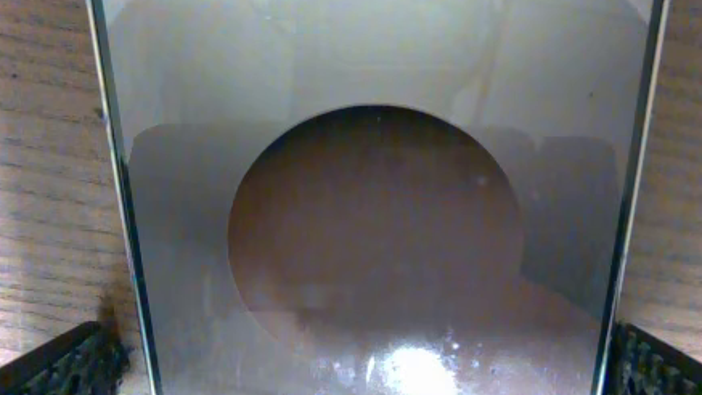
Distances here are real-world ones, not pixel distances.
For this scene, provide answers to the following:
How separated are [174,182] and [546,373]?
2.91 inches

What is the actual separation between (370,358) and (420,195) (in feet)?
0.106

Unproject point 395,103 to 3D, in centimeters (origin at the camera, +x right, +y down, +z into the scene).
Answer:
(0.7, -1.4, 7.9)

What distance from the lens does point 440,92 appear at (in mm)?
78

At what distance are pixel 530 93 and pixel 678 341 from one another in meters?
0.059

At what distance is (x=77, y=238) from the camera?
9.1cm

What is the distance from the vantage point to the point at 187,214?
8.6 cm

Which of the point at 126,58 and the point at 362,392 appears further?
the point at 362,392

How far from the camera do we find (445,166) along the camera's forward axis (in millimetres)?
82

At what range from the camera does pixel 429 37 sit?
75 mm

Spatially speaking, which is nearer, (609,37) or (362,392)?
(609,37)

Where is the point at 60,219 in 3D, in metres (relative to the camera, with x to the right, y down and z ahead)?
(-0.049, 0.004, 0.089)

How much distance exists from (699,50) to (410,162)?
0.160 feet

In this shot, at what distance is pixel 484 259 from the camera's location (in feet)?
0.289

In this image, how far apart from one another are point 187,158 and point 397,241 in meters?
0.036

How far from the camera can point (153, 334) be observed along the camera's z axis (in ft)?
0.311

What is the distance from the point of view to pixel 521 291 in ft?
0.296

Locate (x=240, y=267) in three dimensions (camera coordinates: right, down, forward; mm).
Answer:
(-19, 12, 89)

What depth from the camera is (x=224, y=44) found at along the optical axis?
0.076 meters

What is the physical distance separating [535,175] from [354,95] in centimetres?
3.2
